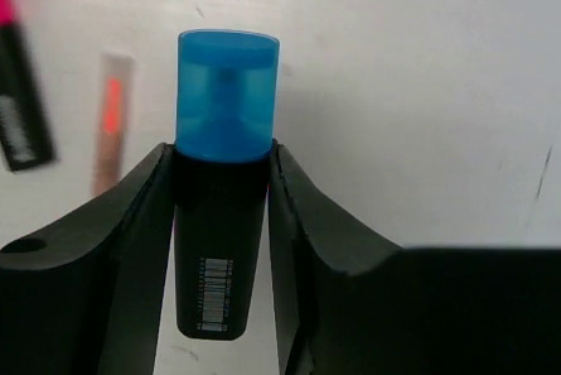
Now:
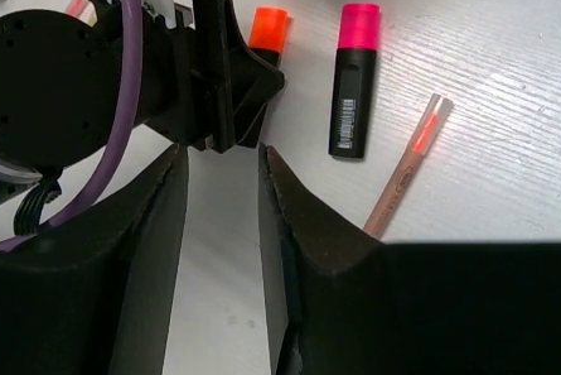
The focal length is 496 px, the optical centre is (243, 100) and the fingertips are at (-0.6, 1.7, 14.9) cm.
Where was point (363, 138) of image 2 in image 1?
[45, 137]
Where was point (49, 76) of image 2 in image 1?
out of view
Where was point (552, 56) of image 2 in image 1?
out of view
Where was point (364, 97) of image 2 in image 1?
[23, 88]
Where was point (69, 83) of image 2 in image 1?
out of view
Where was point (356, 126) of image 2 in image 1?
[28, 129]
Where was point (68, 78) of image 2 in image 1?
out of view
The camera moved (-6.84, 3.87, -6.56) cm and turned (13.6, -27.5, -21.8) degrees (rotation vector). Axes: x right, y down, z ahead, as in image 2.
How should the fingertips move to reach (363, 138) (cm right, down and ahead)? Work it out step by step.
In image 1: (45, 137)
Lens distortion: small
Corrected for the turn = (45, 137) rotated by (-13.6, 27.5, 21.8) degrees = (264, 222)
Shift in x = 264 - 363 = -99 px
Pixels from centre = 264 - 243 = 21 px
Depth = (focal length * move right - pixels from centre * move ahead) / shift = (496 * (-6.84) - 21 * (-6.56)) / (-99) = (-3392.64 - (-137.76)) / (-99) = -3254.88 / (-99) = 32.9 cm
Right of the camera = (x - centre x) * depth / focal length = (363 - 243) * 32.9 / 496 = 8.0 cm
Down from the camera = (y - centre y) * depth / focal length = (138 - 100) * 32.9 / 496 = 2.5 cm
Offset = (right, down, depth) - fingertips = (8.0, 2.5, 32.9) - (-0.6, 1.7, 14.9) = (8.6, 0.8, 18.0) cm
Is that point where the fingertips would close? no
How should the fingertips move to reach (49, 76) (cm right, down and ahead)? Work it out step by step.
In image 1: out of view, so can't triangulate
Depth ~ 17.8 cm
Right of the camera = (x - centre x) * depth / focal length = (49 - 243) * 17.8 / 496 = -7.0 cm
Down from the camera = (y - centre y) * depth / focal length = (76 - 100) * 17.8 / 496 = -0.9 cm
Offset = (right, down, depth) - fingertips = (-7.0, -0.9, 17.8) - (-0.6, 1.7, 14.9) = (-6.4, -2.6, 2.9) cm
Is that point where the fingertips would close? no
